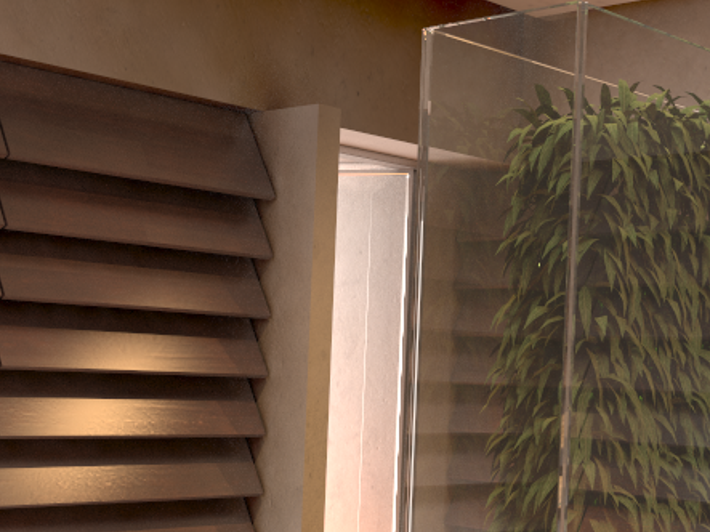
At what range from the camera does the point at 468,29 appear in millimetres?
2587

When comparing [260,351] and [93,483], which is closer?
[93,483]

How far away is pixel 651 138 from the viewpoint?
257 cm

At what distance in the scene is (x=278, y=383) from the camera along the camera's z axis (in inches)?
178

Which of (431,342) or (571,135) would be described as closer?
(571,135)

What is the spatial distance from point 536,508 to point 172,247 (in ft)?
6.99

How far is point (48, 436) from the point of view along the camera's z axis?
3.94 m

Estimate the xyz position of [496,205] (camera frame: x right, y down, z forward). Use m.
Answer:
(0.25, -0.10, 2.51)

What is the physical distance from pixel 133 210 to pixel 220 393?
0.66 m

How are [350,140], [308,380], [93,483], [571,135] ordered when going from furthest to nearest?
[350,140] > [308,380] > [93,483] > [571,135]

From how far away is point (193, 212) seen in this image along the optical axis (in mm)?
4414

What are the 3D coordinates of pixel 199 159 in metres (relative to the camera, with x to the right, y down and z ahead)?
(-0.48, -0.33, 4.42)

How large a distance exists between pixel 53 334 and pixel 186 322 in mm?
511

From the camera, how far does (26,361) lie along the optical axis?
3901 mm

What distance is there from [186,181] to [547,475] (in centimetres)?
219

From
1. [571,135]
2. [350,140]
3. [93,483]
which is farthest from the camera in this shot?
[350,140]

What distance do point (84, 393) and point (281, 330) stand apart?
27.8 inches

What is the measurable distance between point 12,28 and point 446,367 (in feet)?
6.54

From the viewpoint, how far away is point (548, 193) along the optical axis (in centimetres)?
243

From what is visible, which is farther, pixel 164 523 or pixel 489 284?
pixel 164 523

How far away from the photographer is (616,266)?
2.49m

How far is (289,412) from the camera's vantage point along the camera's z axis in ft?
14.7

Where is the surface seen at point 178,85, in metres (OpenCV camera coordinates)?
(-0.54, -0.55, 4.41)
